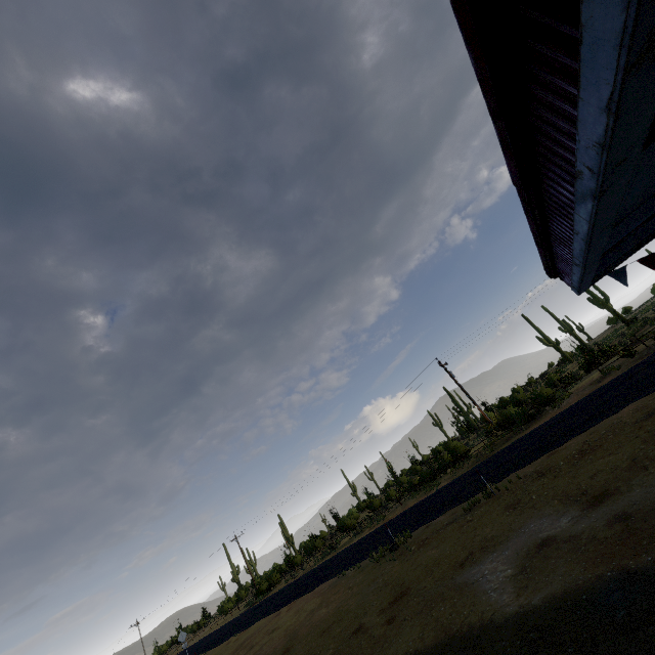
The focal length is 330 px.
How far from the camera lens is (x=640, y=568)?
5.39 m

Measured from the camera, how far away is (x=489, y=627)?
650 cm

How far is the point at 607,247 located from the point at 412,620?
10247 mm

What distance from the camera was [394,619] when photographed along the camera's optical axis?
9.84m

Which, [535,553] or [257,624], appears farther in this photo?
[257,624]

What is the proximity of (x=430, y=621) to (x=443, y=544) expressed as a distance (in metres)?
4.97

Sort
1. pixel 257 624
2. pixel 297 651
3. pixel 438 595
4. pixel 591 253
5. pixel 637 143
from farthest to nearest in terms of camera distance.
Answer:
pixel 257 624
pixel 297 651
pixel 438 595
pixel 591 253
pixel 637 143

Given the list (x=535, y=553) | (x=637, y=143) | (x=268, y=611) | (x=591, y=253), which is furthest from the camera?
(x=268, y=611)

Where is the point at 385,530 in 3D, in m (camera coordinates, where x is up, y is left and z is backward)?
(-15.05, -4.28, -24.27)

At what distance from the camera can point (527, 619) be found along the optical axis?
599 centimetres

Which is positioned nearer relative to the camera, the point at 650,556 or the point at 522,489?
the point at 650,556

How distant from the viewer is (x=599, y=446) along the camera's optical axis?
11.1 metres

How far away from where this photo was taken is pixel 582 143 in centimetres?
182

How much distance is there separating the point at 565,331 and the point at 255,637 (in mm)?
64149

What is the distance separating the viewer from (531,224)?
4156 millimetres

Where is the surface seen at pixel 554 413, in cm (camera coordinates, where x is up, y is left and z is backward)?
(-588, -1541, -2227)

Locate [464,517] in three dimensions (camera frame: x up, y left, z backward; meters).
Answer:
(-8.11, -5.84, -13.99)

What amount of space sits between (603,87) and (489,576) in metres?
10.6

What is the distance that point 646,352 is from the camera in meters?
20.4

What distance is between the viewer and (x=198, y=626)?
66.2 metres

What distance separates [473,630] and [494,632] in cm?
69

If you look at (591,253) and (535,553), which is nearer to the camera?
(591,253)

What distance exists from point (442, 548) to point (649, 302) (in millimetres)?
73257
